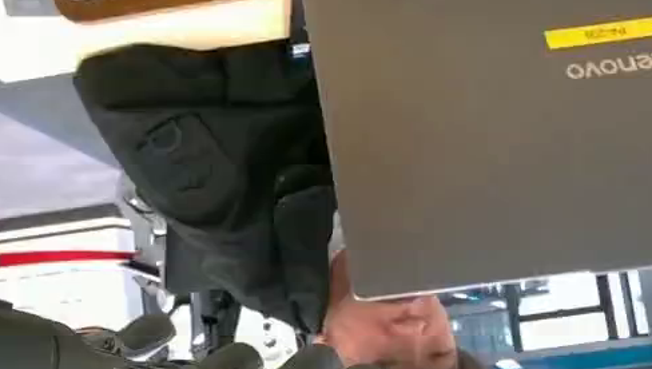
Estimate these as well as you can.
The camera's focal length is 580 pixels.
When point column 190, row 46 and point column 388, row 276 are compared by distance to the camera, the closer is point column 388, row 276.
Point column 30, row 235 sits 493 cm from the camera.
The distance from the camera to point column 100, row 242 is 496 cm.
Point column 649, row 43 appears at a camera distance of 40 cm.
